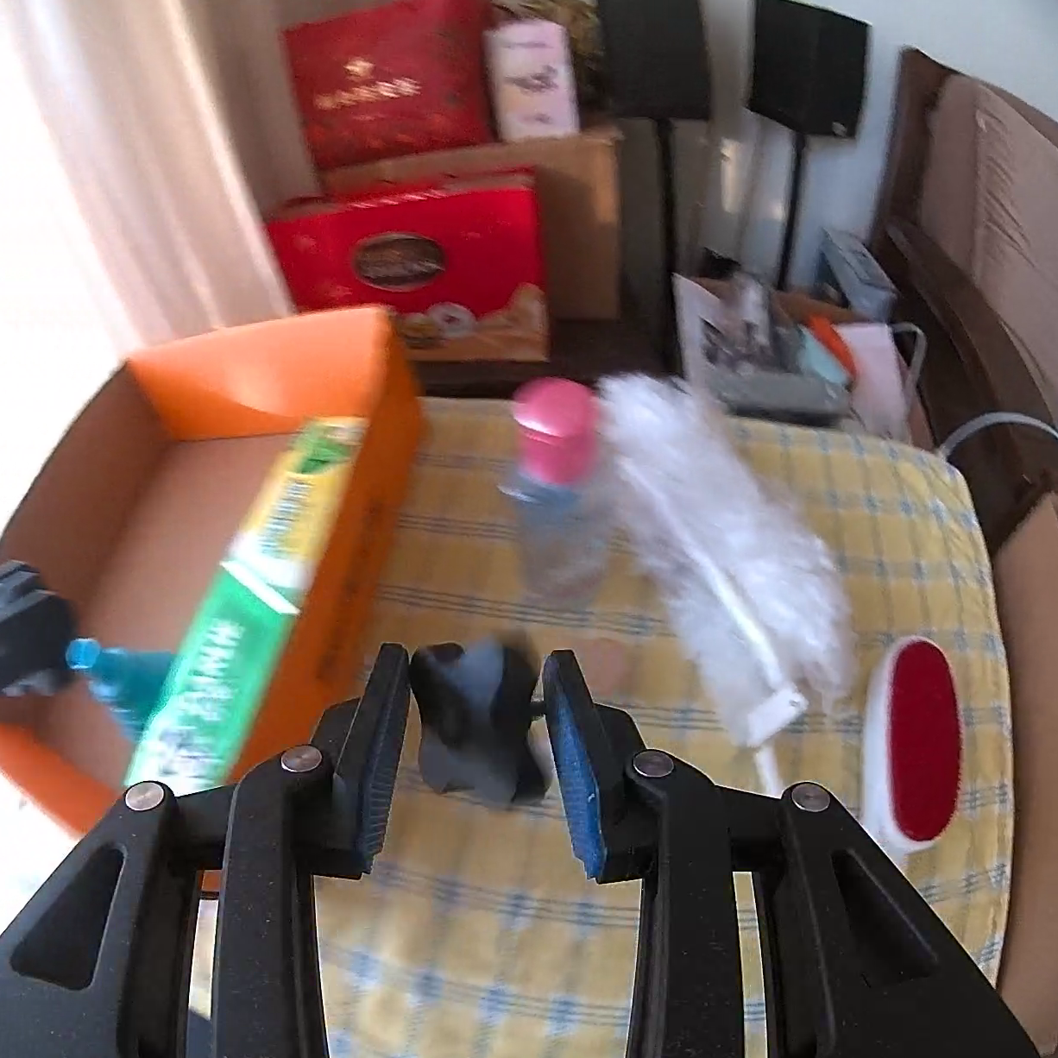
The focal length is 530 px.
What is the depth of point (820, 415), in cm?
47.9
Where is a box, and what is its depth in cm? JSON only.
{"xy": [131, 513], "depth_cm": 35.9}
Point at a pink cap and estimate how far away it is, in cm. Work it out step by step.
Position in the image: (553, 411)
Edges: (554, 378), (554, 483)
Size in the image = 483 − 378 = 105 px
Real size ≈ 3.7 cm
Depth = focal length × real size ÷ size in the image = 530 × 3.7 ÷ 105 = 18.7 cm
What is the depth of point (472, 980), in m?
0.161
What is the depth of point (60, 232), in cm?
24.3
